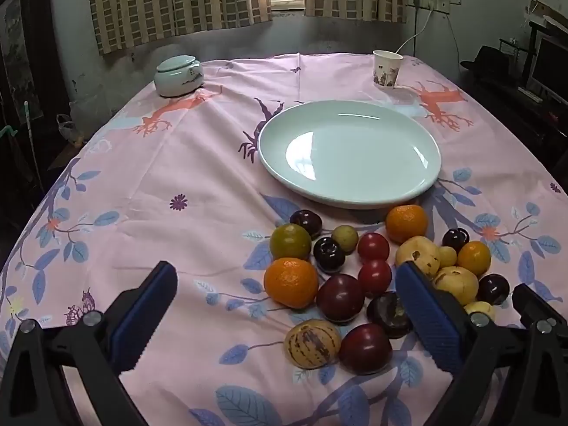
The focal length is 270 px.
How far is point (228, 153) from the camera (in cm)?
40.4
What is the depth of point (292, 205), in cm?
31.5
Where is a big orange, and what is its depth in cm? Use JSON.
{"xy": [290, 282], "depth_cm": 20.0}
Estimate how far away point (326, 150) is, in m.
0.385
